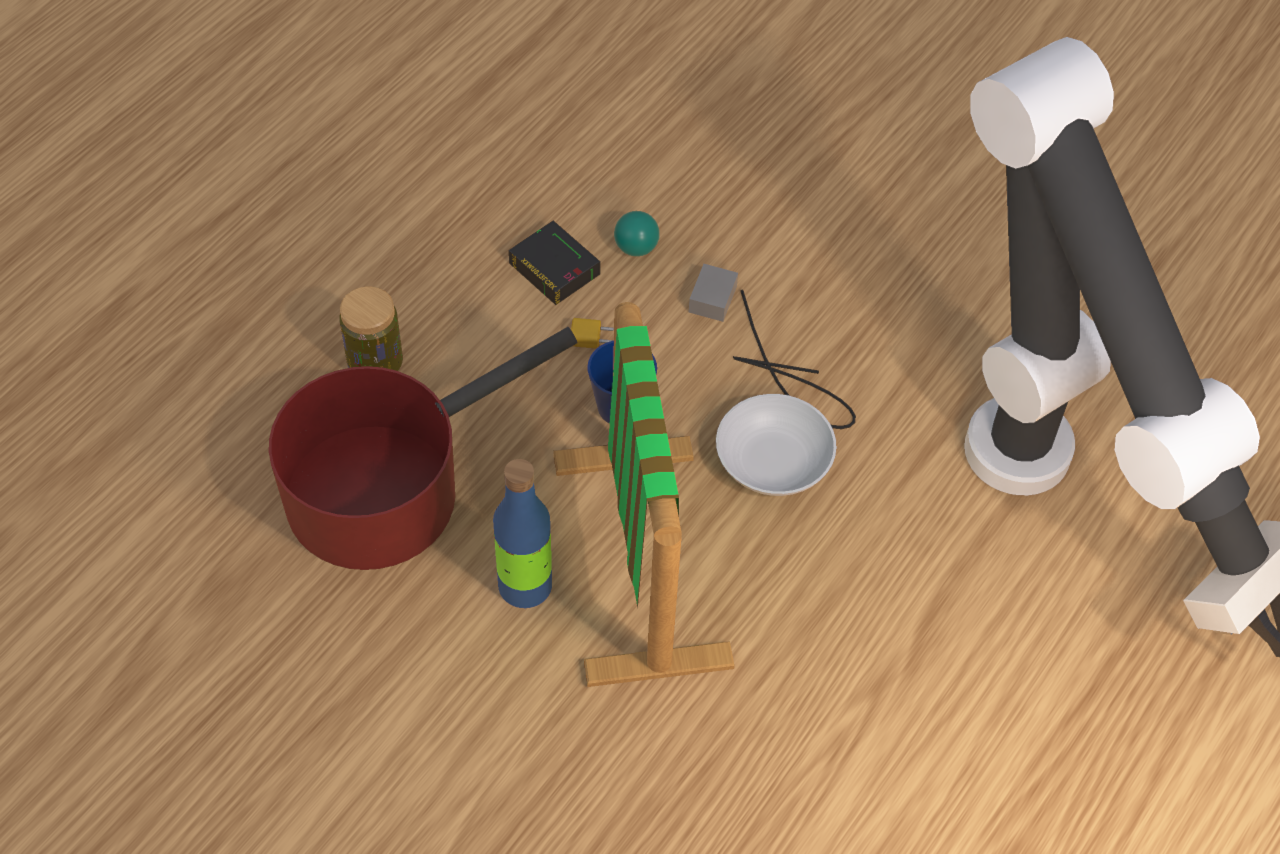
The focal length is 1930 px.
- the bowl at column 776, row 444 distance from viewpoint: 2.25 meters
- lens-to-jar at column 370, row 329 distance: 2.21 meters
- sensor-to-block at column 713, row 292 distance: 2.35 meters
